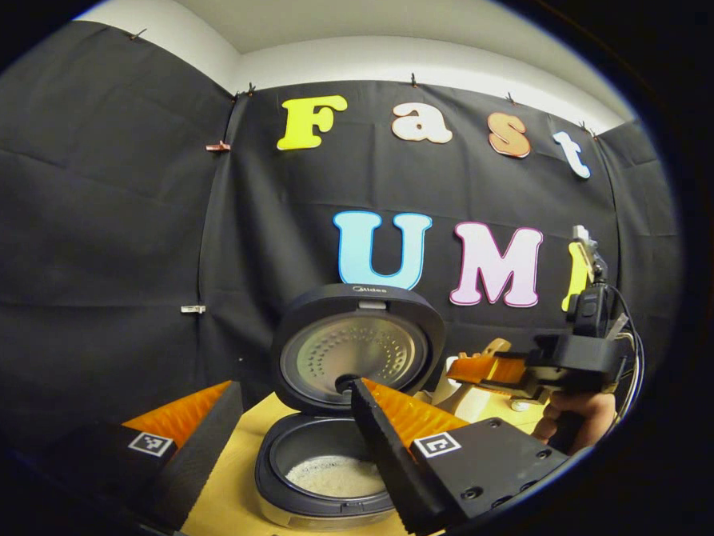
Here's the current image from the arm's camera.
Q1. Camera distance of point 334,208, in millimeters?
A1. 884

Q2. Camera distance of the lid at 356,350, in millimeters?
A2. 337

Q3. Camera distance of point 301,430, in millimeters?
A3. 313

Q4. Camera distance of point 184,200, in millimeters?
A4. 715

Q5. Camera distance of point 470,401, in millimeters?
A5. 501

Q6. Camera distance of point 83,238, in millimeters?
A6. 358

Q7. What's the depth of point 156,130 in this frame, in millimeters?
A7. 527

